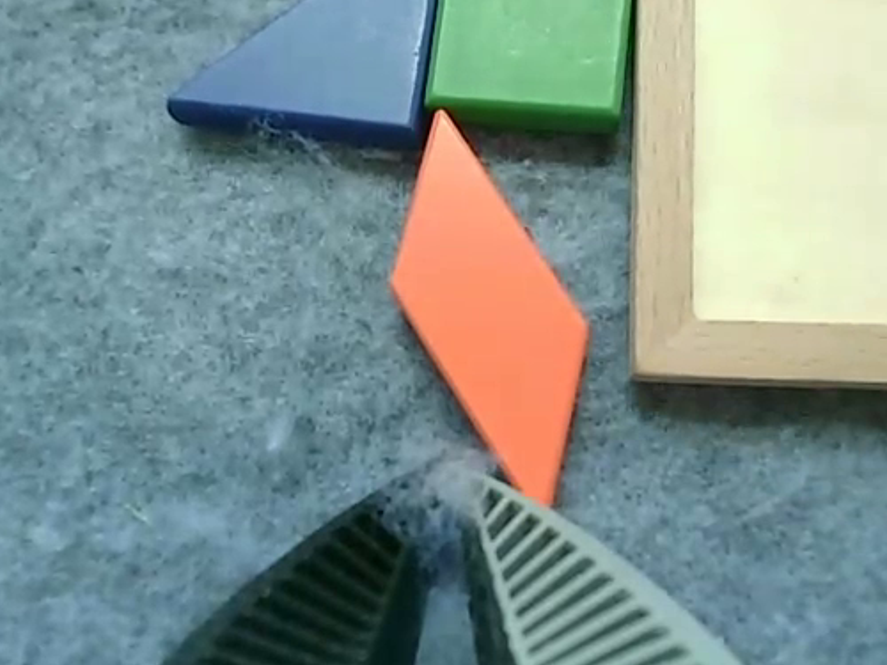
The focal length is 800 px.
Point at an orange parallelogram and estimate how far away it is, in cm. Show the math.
Pixel: (499, 323)
Edges: (430, 350), (552, 271)
Size in pixels = √((552 - 430)² + (350 - 271)²) = 145 px
Actual size ≈ 2.4 cm
Distance = focal length × actual size / size in pixels = 800 × 2.4 / 145 = 13.2 cm
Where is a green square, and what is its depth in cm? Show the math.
Pixel: (534, 9)
Edges: (437, 21), (628, 37)
Size in pixels = √((628 - 437)² + (37 - 21)²) = 192 px
Actual size ≈ 3.4 cm
Distance = focal length × actual size / size in pixels = 800 × 3.4 / 192 = 14.2 cm
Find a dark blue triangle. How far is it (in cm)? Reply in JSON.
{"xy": [337, 70], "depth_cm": 14.4}
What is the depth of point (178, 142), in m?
0.151
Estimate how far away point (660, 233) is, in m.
0.138
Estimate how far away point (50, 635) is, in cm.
13.7
